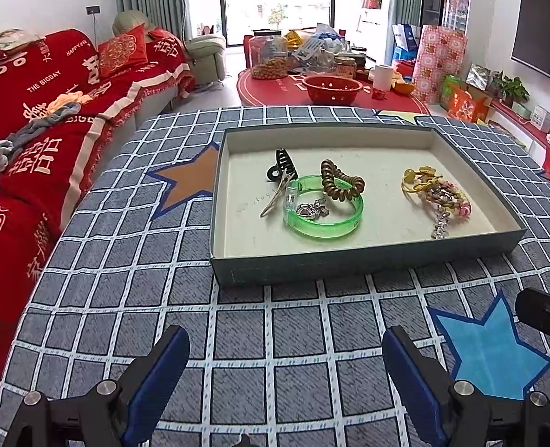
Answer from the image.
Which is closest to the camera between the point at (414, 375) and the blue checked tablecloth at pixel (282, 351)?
point at (414, 375)
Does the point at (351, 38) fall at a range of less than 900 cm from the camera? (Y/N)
Y.
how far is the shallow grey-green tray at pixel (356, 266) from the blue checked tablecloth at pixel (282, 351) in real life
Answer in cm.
8.1
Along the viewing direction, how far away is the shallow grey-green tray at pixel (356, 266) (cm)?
20.2
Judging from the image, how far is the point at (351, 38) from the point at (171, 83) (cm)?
353.1
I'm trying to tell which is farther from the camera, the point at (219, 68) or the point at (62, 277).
point at (219, 68)
